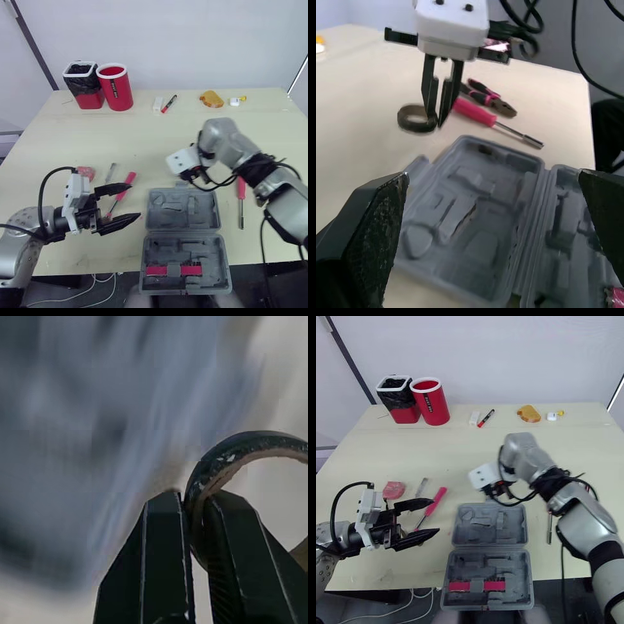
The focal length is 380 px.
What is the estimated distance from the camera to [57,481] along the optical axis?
0.159 m

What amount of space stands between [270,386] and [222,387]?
22mm

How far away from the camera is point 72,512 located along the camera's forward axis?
0.533 ft

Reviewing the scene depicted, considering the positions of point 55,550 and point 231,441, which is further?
point 55,550

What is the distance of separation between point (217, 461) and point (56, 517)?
10.0 cm

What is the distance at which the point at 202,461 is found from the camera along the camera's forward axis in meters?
0.086

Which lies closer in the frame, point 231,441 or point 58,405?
point 231,441

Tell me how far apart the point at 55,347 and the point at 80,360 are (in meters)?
0.010

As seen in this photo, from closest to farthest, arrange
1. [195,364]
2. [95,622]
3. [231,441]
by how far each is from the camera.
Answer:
[95,622] → [231,441] → [195,364]

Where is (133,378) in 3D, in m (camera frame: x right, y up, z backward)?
(-0.008, 0.035, -0.148)

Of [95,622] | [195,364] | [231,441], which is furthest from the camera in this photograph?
[195,364]

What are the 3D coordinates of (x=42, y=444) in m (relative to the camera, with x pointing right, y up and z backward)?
(-0.044, 0.010, -0.153)

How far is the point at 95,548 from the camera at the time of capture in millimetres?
165

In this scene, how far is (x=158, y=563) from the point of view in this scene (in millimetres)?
65

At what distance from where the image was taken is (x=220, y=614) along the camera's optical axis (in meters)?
0.065

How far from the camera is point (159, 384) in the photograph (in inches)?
5.84

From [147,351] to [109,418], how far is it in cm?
2.9

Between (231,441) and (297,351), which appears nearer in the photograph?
(231,441)

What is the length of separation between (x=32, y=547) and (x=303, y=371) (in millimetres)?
135

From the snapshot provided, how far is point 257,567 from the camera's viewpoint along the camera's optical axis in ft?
0.210

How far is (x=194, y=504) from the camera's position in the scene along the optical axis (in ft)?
0.277

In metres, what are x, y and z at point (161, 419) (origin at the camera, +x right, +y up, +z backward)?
(0.003, 0.020, -0.151)

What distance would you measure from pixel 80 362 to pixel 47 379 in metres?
0.014
